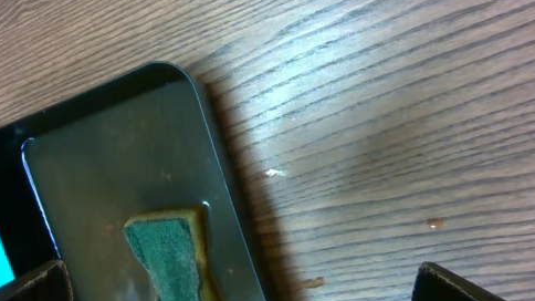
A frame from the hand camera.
[request] Suppose the picture is shown in a mirror. Does the sponge at pixel <166, 234> then appear on the left?
[reply] no
[request] If the gripper moves right in the camera's view, relative to the sponge at pixel <166, 234> is it heading away from it or toward it?
[reply] away from it
[request] Which side of the black tray at pixel <116, 154> would you tap to send it away from the middle of the picture, right or left?
[reply] right
